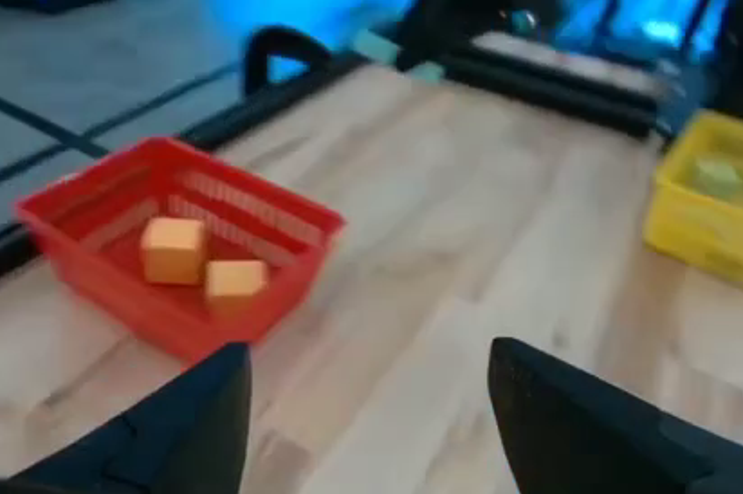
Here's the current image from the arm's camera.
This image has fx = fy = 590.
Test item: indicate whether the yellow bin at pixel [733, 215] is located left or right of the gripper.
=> Right.
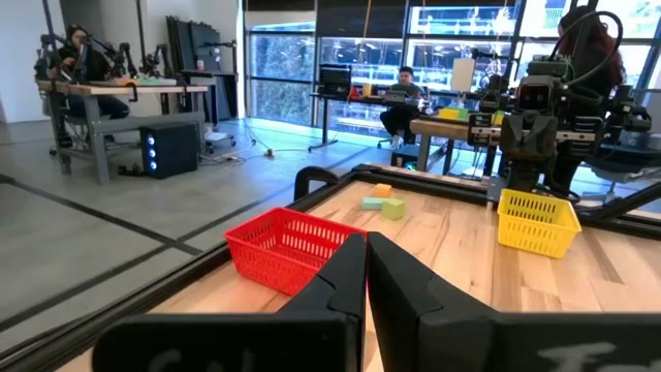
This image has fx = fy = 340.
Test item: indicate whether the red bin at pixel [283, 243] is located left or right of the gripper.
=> Left.
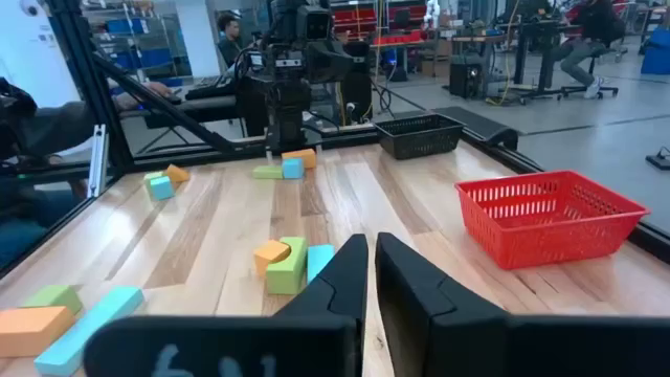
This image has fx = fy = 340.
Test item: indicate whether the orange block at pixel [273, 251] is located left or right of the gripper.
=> Left.
